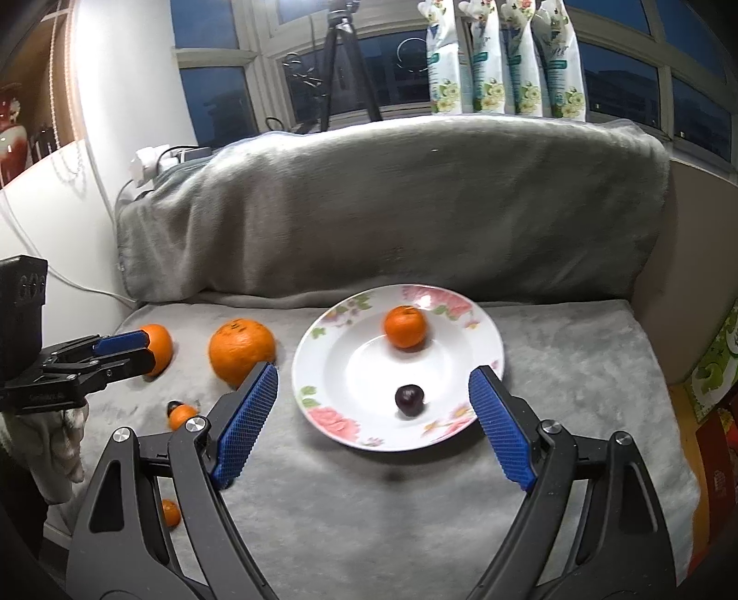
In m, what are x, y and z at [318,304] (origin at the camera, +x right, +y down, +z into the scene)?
(-0.065, 0.016, 0.353)

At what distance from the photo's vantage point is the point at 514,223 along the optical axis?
0.784 ft

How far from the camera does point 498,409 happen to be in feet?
0.274

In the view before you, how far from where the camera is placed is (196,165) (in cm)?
30.3

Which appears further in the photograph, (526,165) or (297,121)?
(297,121)

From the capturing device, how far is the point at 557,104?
0.926 feet

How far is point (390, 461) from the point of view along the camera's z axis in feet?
0.595

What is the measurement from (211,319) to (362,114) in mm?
869

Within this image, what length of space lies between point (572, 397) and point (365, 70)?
40.0cm

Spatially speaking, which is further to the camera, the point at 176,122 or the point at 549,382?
the point at 176,122

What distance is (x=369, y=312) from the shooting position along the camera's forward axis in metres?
0.291

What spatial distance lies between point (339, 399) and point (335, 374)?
0.030 meters

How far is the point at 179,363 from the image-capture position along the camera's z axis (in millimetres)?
302

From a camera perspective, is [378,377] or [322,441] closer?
[322,441]

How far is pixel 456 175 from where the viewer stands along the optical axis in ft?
0.745

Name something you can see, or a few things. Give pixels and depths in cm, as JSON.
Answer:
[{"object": "floral white plate", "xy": [485, 333], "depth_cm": 23.0}, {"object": "small mandarin", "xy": [405, 327], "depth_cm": 24.9}, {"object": "dark plum", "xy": [409, 399], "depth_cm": 20.3}]

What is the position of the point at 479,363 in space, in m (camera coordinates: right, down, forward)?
(0.089, 0.059, 0.215)

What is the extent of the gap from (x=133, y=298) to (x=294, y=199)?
1.380 feet
